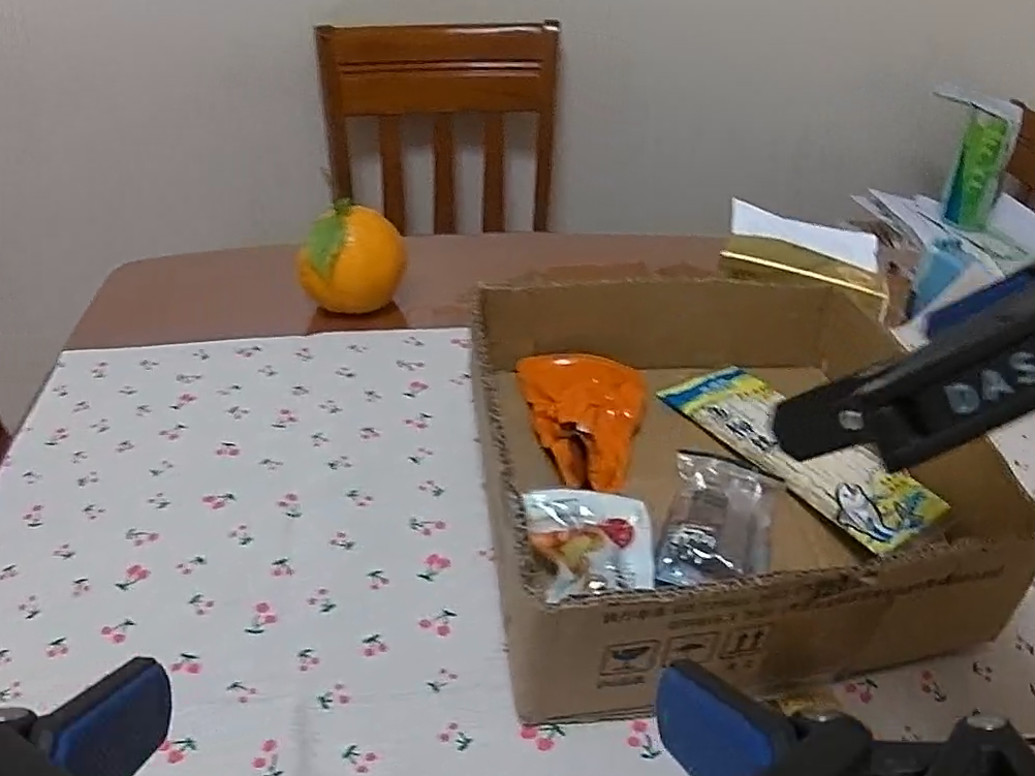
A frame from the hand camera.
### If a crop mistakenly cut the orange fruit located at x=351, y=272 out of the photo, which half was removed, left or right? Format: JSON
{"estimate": "left"}

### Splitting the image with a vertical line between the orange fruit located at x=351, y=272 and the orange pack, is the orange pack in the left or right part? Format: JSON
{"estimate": "right"}

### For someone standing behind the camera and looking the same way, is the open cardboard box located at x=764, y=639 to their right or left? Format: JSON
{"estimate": "right"}

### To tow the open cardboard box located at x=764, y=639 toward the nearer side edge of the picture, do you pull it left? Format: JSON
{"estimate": "no"}

